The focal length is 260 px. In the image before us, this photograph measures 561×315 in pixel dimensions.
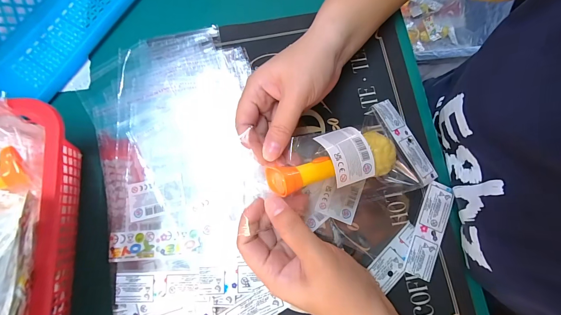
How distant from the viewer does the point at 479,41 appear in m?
1.088

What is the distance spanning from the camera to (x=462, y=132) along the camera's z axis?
0.239 metres

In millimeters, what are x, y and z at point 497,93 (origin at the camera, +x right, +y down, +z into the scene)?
(173, -51, 208)

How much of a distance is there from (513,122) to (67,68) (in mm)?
446

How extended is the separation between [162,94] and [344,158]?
21.4 centimetres

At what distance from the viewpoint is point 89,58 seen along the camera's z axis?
1.027 feet

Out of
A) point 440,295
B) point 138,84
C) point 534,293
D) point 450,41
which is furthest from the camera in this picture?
point 450,41

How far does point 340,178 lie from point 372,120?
10.5cm

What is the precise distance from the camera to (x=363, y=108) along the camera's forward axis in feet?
0.961

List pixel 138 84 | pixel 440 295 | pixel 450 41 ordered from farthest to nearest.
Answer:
pixel 450 41 > pixel 138 84 > pixel 440 295

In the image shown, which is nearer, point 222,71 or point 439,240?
point 439,240

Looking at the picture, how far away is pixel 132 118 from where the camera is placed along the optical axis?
29.1 cm

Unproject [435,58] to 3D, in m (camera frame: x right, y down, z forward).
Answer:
(0.398, -0.254, 0.669)

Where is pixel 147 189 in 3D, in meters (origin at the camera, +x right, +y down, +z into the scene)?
(-0.141, 0.034, 0.277)

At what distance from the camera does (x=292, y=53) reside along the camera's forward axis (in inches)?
8.78

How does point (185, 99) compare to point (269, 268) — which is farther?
point (185, 99)

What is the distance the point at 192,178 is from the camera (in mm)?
275

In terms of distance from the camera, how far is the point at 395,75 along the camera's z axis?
1.009 ft

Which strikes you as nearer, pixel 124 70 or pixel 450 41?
pixel 124 70

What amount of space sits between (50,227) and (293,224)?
0.206 m

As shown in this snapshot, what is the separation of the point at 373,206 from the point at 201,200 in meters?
0.179

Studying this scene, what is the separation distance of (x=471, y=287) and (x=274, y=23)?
14.08 inches

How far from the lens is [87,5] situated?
0.323 metres
